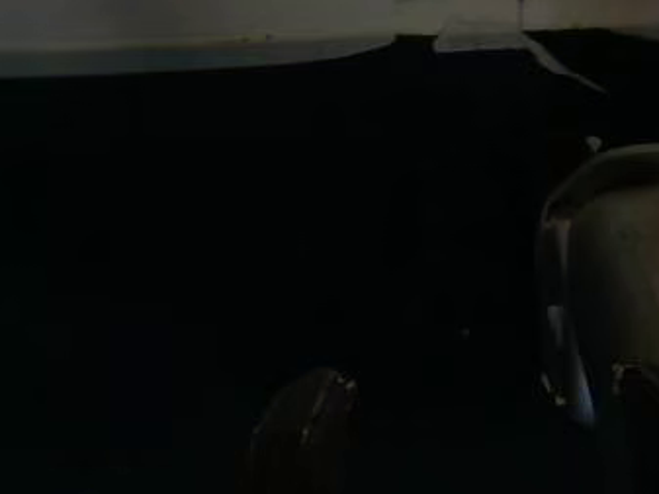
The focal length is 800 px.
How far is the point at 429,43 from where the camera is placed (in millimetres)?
566

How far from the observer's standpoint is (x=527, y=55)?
0.56 m

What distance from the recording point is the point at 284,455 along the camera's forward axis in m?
0.08

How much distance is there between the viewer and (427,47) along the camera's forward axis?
566 mm

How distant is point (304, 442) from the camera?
85 millimetres

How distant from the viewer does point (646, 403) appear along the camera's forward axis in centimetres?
9.4
